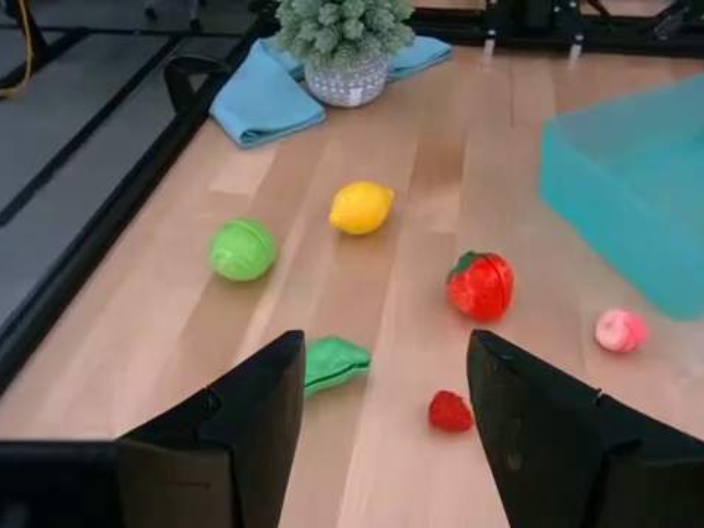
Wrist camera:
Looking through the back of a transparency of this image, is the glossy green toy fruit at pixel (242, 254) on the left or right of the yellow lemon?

right

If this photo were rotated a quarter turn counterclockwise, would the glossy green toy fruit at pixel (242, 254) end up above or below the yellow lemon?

below

